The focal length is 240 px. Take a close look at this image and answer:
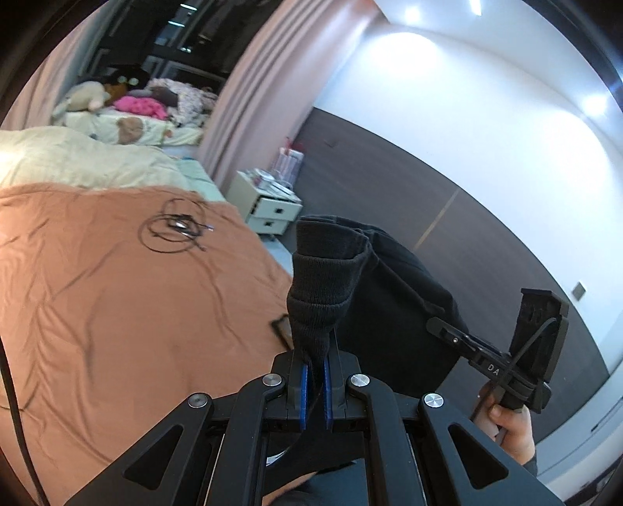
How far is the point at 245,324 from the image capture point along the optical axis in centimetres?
59.7

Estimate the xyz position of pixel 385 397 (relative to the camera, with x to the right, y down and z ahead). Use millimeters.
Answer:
(23, 40, 66)

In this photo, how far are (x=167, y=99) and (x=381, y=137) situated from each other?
56.76 inches

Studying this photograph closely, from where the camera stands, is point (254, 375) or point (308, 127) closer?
point (254, 375)

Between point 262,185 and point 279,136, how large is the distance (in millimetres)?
449

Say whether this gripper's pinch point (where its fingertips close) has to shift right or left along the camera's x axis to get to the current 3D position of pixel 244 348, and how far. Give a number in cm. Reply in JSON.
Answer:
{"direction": "left", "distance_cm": 16.2}

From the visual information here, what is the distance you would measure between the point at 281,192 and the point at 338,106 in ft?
2.67

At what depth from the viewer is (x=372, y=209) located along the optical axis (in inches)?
56.70

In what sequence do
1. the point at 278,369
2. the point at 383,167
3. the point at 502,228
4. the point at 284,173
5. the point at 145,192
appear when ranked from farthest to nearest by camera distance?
the point at 284,173 → the point at 383,167 → the point at 502,228 → the point at 145,192 → the point at 278,369

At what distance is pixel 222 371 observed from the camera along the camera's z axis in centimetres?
45.8

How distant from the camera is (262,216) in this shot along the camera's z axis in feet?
5.15

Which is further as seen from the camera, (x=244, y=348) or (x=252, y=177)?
(x=252, y=177)

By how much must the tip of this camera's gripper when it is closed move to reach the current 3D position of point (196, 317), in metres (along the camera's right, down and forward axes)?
(-0.283, 0.081, 0.399)

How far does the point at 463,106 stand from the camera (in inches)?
39.86

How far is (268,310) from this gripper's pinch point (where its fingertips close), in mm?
570

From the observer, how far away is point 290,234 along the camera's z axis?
1.81 m

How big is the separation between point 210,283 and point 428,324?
0.60 metres

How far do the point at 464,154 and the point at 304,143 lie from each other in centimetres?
116.8

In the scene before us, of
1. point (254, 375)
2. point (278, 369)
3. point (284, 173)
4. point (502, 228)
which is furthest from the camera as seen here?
point (284, 173)

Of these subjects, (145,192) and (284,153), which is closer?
(145,192)

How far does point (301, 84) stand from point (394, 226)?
3.941 ft

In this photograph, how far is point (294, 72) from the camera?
1.21 meters

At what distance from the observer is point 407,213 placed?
4.323 ft

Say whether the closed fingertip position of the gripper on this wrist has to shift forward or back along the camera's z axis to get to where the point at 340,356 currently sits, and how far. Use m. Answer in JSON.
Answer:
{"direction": "back", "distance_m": 0.039}

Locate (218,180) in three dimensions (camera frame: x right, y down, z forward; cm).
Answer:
(-65.3, -62.4, 149.4)

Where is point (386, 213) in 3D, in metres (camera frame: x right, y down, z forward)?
(0.447, -0.348, 1.393)

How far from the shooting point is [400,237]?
1352mm
